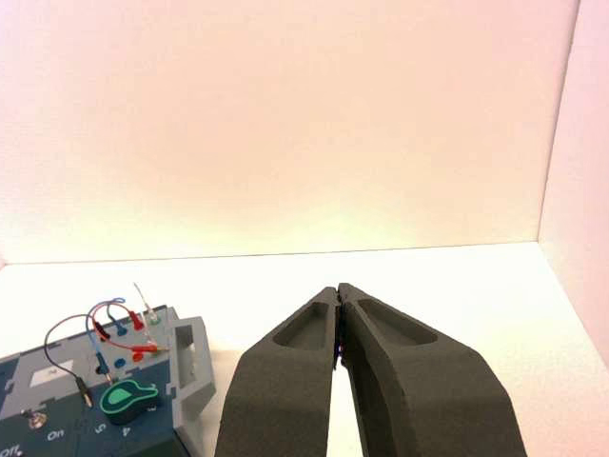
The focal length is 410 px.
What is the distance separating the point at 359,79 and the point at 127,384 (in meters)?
0.498

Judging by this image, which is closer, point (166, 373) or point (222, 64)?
point (166, 373)

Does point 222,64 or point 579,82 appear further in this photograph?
point 222,64

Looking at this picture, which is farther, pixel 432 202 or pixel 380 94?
pixel 432 202

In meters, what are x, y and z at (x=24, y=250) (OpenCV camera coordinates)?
(-0.607, 0.049, 0.886)

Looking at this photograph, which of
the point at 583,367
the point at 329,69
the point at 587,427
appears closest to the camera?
the point at 587,427

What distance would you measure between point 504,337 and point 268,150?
451 mm

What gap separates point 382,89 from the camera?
23.29 inches

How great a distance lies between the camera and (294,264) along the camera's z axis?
0.751m

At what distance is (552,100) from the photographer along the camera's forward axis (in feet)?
1.846

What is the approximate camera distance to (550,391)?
1.535 feet

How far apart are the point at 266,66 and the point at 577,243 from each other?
0.505 metres

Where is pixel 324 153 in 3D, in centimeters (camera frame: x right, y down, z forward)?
(3.4, -12.1, 65.9)

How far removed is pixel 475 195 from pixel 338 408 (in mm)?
402

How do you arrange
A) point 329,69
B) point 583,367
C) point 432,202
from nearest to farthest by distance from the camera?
1. point 583,367
2. point 329,69
3. point 432,202

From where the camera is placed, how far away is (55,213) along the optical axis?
81.4 cm

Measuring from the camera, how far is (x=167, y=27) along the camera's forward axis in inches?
23.25

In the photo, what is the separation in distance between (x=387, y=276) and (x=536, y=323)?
0.229 meters

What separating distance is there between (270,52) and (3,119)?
1.637ft

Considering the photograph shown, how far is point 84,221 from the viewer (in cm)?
81.5

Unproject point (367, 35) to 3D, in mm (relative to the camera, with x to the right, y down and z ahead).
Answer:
(88, -267, 556)

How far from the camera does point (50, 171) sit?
0.760 m

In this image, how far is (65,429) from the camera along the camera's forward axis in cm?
43.9
